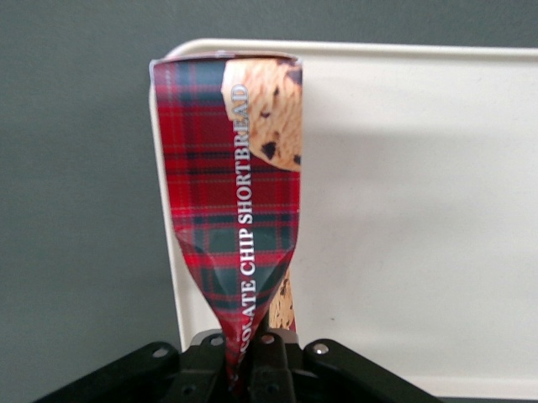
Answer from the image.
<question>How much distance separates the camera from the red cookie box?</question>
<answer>9.8cm</answer>
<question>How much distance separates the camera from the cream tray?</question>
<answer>20.9cm</answer>
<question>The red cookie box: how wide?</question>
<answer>3.9cm</answer>
